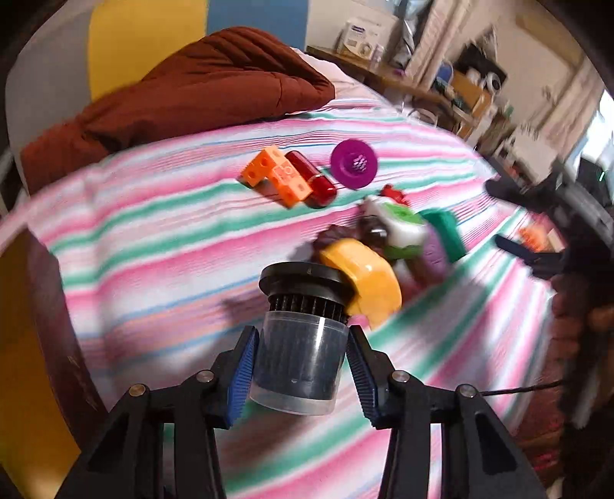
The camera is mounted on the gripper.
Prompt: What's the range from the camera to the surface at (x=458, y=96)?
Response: ~1089 mm.

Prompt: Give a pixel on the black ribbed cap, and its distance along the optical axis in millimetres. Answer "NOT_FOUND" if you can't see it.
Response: (x=307, y=284), 98 mm

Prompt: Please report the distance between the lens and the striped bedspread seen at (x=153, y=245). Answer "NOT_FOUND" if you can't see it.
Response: ~165 mm.

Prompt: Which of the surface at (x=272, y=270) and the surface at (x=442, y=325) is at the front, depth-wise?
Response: The surface at (x=272, y=270).

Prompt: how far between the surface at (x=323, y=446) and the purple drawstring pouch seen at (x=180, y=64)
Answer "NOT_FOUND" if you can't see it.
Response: NOT_FOUND

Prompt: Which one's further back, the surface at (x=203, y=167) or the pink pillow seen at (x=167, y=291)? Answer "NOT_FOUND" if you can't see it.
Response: NOT_FOUND

